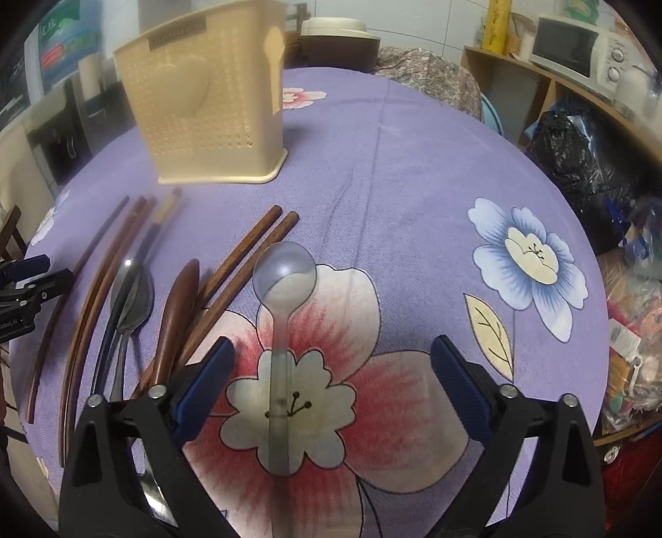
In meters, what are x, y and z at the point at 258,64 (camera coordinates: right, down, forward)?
(-0.048, -0.134, 0.123)

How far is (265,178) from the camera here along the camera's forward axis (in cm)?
20.1

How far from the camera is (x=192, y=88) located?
13.0 centimetres

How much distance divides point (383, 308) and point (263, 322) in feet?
0.214

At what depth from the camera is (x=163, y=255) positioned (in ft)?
0.504

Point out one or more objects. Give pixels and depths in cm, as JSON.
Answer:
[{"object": "translucent grey spoon", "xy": [284, 290], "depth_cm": 14.2}, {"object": "wooden spoon", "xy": [178, 306], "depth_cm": 11.2}]

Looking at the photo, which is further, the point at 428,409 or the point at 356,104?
the point at 356,104

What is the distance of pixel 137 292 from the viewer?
130 millimetres

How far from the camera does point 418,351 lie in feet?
0.400

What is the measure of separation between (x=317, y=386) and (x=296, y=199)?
0.136 meters

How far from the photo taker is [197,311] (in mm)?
127

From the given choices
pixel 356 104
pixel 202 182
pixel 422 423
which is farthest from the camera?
pixel 356 104

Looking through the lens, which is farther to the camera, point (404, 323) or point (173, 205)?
point (173, 205)

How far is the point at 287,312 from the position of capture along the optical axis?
0.438 ft

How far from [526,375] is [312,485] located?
0.433 ft

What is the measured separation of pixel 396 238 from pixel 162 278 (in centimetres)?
16.1

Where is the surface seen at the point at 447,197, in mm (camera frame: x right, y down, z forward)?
(101, -61, 202)

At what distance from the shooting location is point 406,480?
3.21 inches
